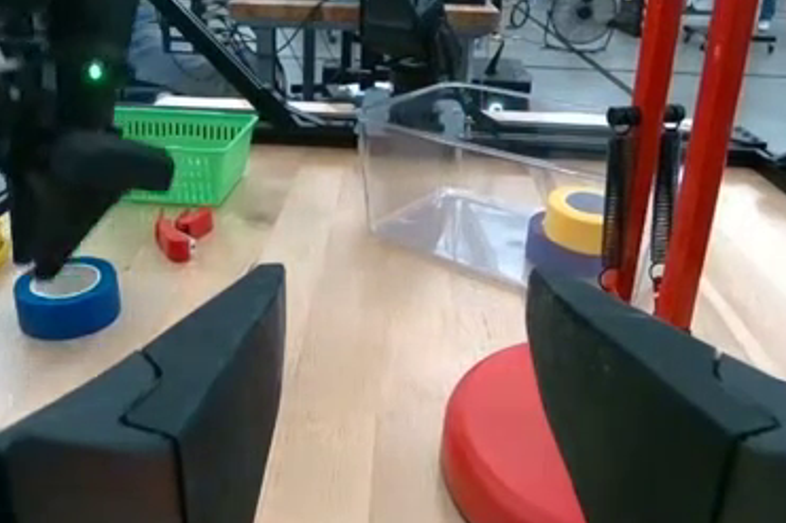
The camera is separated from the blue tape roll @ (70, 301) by 0.408 metres.
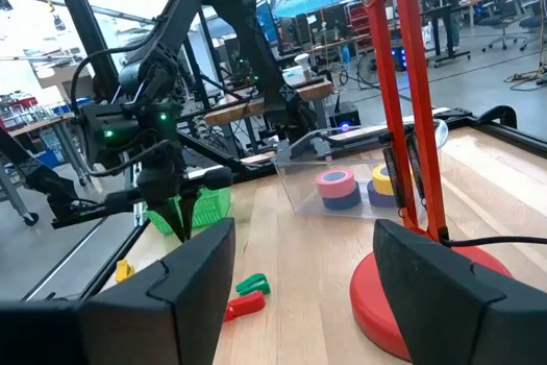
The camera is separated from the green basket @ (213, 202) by 0.598 metres.
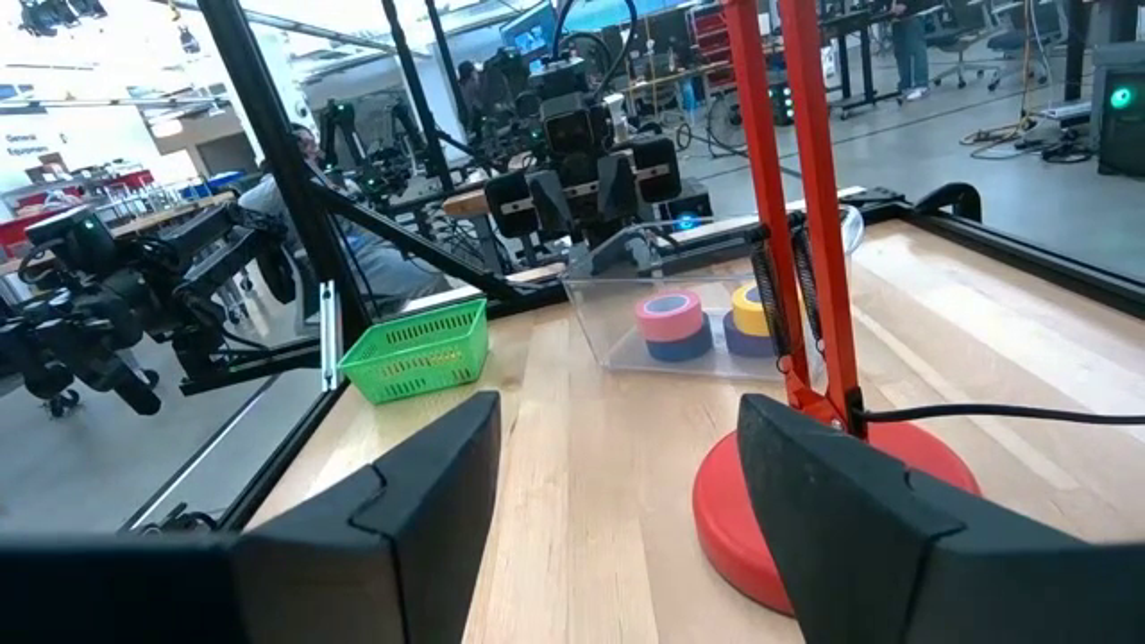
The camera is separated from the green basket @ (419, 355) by 0.597 metres.
